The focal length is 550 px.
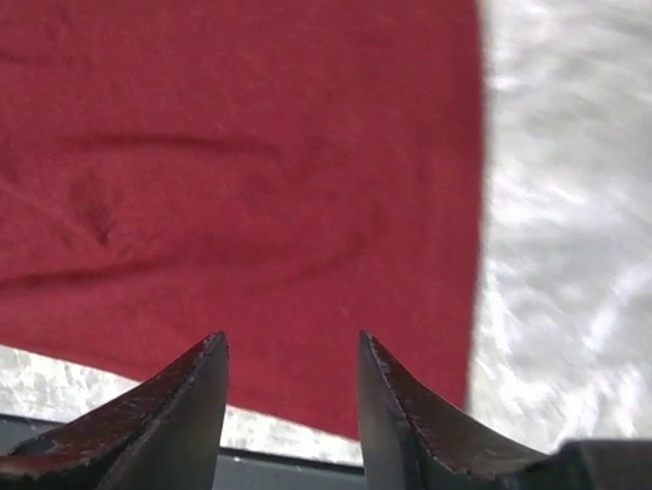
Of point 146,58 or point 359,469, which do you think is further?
point 359,469

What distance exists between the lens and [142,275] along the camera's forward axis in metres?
0.305

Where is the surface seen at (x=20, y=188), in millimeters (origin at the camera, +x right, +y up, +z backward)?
(-175, 32, -311)

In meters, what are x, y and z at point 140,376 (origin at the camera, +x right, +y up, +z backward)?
(-0.116, -0.083, -0.338)

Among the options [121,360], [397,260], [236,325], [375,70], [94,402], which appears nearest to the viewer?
[375,70]

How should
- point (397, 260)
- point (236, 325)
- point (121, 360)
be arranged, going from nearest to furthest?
point (397, 260)
point (236, 325)
point (121, 360)

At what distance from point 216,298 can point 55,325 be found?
5.19 inches

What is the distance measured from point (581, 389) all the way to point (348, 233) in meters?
0.122

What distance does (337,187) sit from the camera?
0.243 meters

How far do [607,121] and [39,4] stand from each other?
0.252 m

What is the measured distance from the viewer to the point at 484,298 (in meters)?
0.238

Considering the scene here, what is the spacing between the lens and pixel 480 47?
202 mm

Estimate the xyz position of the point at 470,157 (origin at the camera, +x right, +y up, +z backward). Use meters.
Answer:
(0.056, 0.034, -0.218)

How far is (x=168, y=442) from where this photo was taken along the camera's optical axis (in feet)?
0.286

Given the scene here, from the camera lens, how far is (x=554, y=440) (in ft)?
0.827

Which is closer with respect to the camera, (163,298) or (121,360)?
(163,298)

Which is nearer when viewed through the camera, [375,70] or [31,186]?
[375,70]

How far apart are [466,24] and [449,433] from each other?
164 millimetres

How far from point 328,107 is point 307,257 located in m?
0.070

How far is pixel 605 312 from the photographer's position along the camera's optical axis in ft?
0.728

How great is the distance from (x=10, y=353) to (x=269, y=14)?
1.008 ft

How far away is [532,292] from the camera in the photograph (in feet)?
0.753

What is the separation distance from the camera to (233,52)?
23.6 centimetres
